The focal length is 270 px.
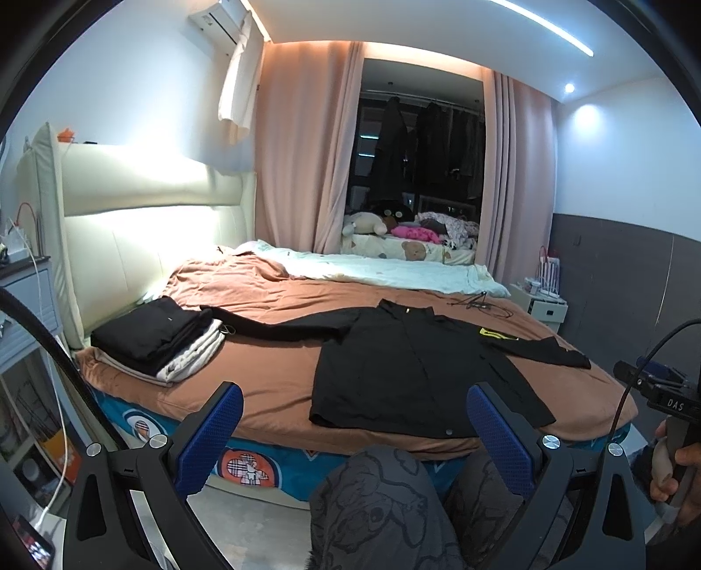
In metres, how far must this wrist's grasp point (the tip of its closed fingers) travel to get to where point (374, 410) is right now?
0.410

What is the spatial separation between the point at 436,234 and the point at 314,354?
179.9 cm

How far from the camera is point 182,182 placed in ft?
3.417

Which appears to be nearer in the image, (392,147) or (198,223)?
(198,223)

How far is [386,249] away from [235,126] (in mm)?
1474

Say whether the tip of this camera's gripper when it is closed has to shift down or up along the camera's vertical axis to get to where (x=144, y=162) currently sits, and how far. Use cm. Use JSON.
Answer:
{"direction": "up", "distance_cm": 62.2}

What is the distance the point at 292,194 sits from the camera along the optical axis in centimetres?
180.4

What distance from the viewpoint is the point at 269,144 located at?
162.0cm

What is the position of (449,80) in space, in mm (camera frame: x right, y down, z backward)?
(878, -2016, -1693)

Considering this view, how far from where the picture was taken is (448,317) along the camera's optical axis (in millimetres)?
1065

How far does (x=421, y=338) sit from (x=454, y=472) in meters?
0.451

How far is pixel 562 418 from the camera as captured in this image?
1.495ft

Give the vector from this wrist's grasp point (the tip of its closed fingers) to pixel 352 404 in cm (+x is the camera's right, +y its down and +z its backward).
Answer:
(-0.1, 16.6, -37.6)

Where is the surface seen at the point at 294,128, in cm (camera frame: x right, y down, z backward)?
(-41.5, -122.5, -157.4)

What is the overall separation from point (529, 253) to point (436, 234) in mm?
834

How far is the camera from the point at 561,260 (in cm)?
171.9

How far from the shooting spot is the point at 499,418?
0.258ft

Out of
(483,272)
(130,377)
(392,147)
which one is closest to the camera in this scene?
(130,377)

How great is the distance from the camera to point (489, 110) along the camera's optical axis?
5.123ft

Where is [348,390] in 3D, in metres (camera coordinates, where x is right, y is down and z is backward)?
(-0.010, 0.187, -0.548)

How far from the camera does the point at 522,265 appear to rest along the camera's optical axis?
6.253 feet

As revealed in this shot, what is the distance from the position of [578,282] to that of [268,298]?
2.120 m

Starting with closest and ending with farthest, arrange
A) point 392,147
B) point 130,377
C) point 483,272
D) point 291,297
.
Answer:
point 130,377 → point 291,297 → point 483,272 → point 392,147

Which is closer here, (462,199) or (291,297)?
(291,297)

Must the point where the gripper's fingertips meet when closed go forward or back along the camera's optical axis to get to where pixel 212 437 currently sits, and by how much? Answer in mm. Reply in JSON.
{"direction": "back", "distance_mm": 53}

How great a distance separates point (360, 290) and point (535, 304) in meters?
1.329

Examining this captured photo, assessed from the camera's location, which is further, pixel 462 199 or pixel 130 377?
pixel 462 199
